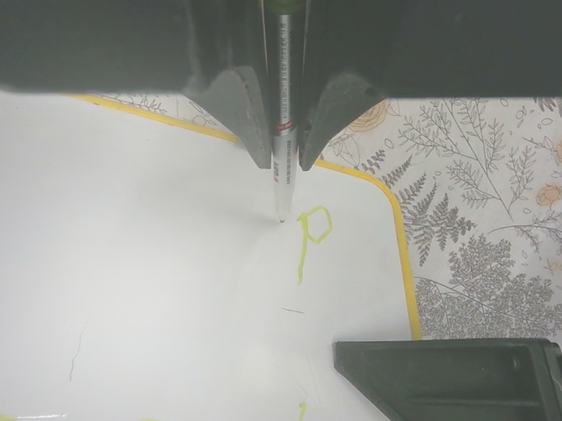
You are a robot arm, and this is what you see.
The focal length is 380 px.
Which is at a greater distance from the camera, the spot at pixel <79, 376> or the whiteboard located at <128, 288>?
The whiteboard located at <128, 288>
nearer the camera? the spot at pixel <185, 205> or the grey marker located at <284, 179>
The grey marker located at <284, 179>
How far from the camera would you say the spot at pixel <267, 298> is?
18.7 cm
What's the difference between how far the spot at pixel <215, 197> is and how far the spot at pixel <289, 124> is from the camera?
10.6 cm
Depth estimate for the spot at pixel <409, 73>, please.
3.2 cm
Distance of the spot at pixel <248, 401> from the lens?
15.6 cm
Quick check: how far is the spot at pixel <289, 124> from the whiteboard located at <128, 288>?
11.4 cm
